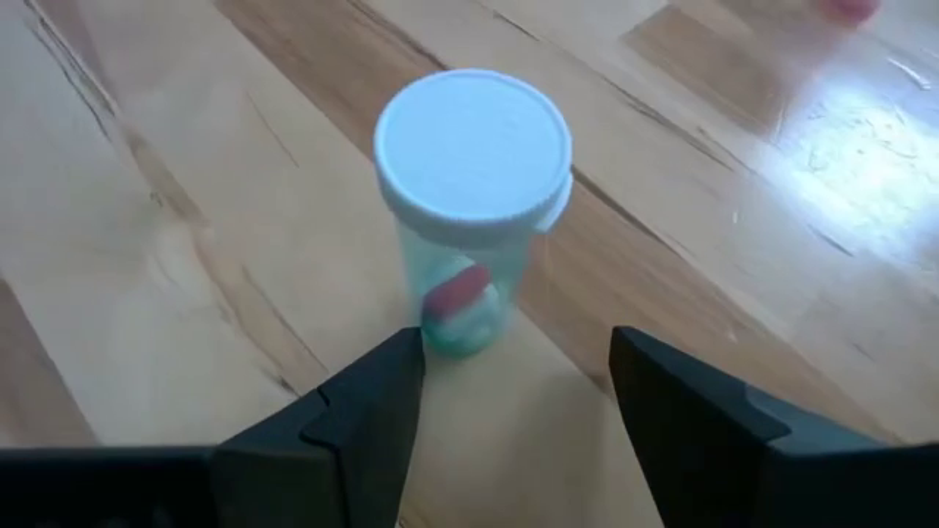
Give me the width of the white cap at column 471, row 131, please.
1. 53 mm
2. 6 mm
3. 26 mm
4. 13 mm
3. 26 mm
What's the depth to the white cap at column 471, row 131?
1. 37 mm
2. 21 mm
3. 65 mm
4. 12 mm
3. 65 mm
